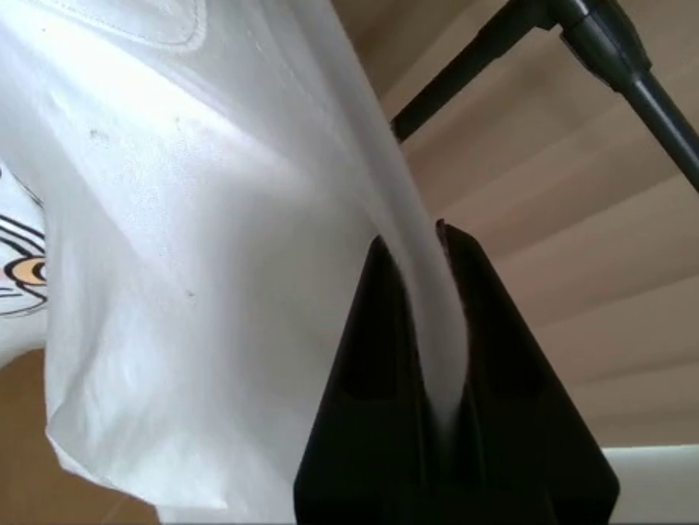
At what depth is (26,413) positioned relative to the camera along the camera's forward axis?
3.303 feet

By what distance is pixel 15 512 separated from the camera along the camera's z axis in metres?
0.932

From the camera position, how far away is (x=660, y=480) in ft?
2.777

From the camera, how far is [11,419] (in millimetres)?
995
